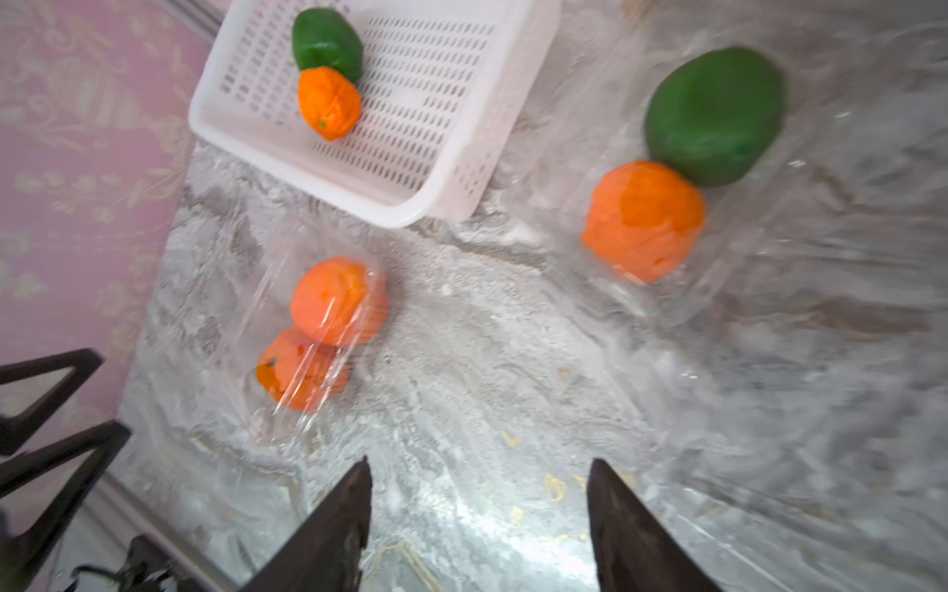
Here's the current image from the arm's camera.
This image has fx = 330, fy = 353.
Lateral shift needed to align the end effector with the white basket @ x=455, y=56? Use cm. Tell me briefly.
Should be 2.2 centimeters left.

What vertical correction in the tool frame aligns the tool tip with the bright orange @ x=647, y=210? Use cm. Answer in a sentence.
The bright orange @ x=647, y=210 is 4.2 centimeters up.

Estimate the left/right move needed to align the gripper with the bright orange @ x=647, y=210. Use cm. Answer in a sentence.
That's 9.5 centimeters right.

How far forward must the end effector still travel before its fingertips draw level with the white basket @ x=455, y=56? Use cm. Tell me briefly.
Around 34.4 centimeters forward.

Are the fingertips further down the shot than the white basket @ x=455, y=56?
Yes.

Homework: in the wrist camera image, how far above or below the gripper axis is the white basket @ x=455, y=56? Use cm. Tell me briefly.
Around 13.6 centimeters up, I think.

